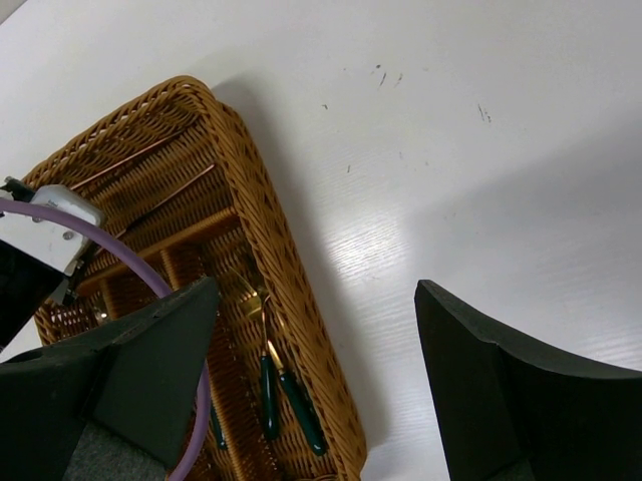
pixel <359, 401> minus pixel <551, 321> depth (cm) = 5.7
lens-to-pixel <138, 40> distance (cm) = 41.4
range to pixel <187, 160> (cm) = 39.4
pixel <469, 39> depth (from camera) (cm) = 30.7
nearest pick (pixel <440, 299>, pixel <70, 464>) = pixel <70, 464>
